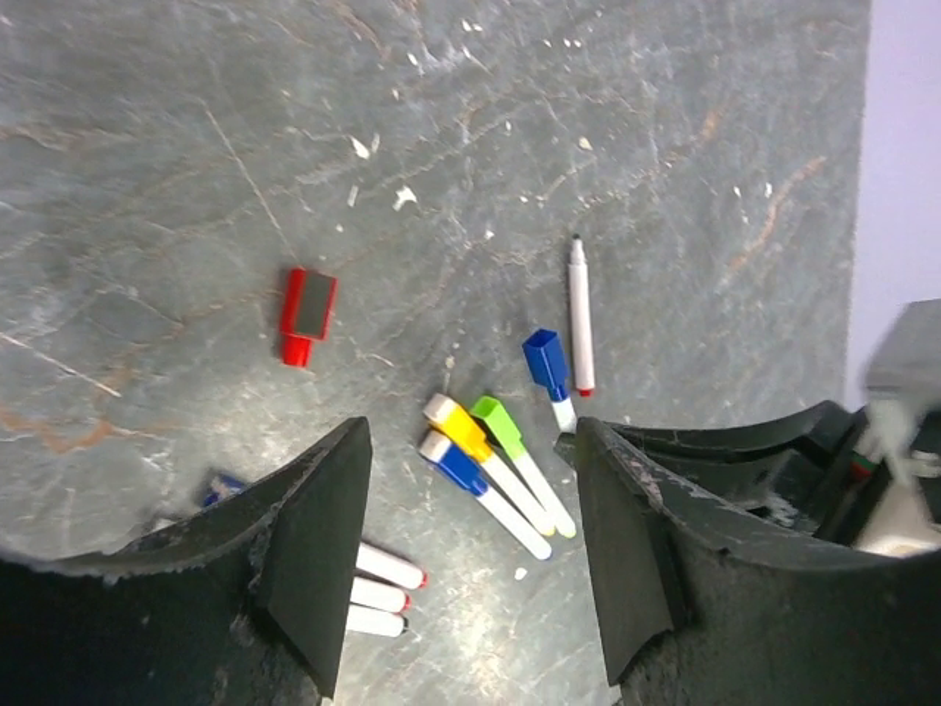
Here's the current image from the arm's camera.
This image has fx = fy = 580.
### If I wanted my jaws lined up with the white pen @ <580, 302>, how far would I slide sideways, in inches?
Something like 2.1 inches to the right.

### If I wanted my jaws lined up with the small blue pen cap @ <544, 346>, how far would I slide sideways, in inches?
Something like 1.2 inches to the right.

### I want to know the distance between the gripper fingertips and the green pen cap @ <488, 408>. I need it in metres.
Looks like 0.110 metres.

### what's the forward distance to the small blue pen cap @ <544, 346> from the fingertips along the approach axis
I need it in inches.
Still 3.1 inches.

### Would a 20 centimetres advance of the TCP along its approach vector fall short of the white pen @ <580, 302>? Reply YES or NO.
NO

